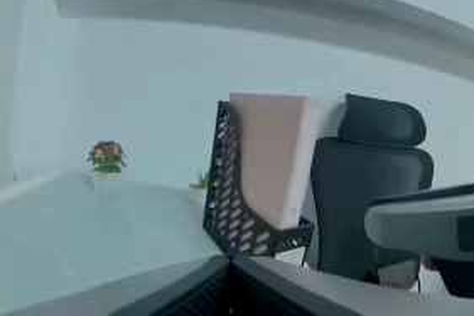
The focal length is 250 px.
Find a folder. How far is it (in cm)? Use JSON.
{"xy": [272, 154], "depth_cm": 40.5}
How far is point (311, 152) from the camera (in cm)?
36.9
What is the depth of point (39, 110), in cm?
79.9
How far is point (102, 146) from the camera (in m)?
0.704
